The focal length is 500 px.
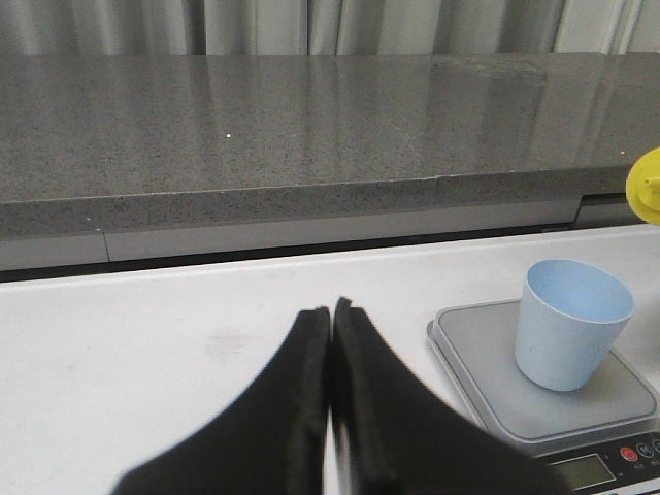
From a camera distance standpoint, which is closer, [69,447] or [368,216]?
[69,447]

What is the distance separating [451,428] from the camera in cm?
6.9

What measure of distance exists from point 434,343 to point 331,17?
2.677 ft

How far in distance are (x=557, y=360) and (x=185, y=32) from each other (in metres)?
0.926

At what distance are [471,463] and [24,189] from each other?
566mm

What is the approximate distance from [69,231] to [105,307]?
0.088 metres

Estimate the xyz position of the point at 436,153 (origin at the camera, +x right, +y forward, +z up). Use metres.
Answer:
(0.135, 0.644, 0.091)

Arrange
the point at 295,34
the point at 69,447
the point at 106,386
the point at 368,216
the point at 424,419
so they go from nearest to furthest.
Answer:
the point at 424,419 → the point at 69,447 → the point at 106,386 → the point at 368,216 → the point at 295,34

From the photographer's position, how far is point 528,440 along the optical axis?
0.357m

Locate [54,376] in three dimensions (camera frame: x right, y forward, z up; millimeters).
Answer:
(-237, 436, -130)

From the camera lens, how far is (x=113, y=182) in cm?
54.0

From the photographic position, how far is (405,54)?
3.843 feet

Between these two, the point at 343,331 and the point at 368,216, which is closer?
the point at 343,331

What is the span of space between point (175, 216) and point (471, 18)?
0.928 m

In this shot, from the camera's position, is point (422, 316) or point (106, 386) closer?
point (106, 386)

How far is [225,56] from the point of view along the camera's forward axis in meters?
1.049

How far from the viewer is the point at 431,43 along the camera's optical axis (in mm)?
1152

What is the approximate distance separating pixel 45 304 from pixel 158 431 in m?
0.210

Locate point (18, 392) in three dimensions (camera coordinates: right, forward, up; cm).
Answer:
(-25.9, 42.1, -13.9)

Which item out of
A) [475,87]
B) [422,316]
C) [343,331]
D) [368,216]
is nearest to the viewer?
[343,331]

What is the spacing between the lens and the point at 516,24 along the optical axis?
1193mm

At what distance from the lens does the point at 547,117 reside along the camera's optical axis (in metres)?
0.784

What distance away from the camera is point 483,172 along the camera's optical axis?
59.8 centimetres
